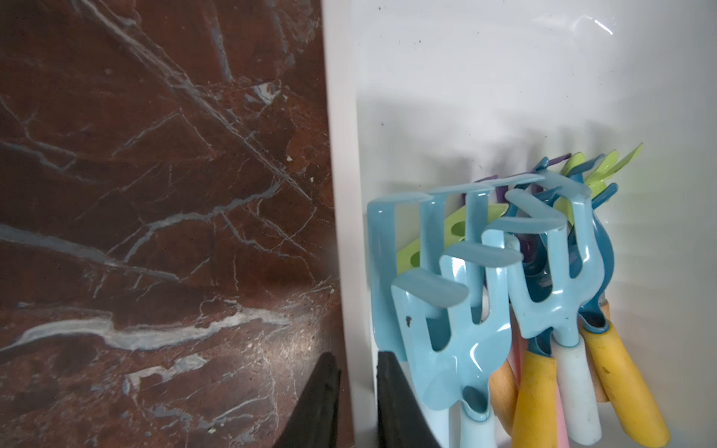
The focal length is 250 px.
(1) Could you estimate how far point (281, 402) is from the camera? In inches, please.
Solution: 5.7 in or so.
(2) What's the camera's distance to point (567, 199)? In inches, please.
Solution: Approximately 5.4 in.
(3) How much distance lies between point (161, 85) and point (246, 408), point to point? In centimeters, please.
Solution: Looks like 16.2 cm.
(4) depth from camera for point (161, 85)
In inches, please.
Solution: Estimated at 4.6 in.
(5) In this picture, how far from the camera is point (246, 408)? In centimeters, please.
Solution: About 14.0 cm.
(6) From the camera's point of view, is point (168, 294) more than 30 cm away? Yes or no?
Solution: no
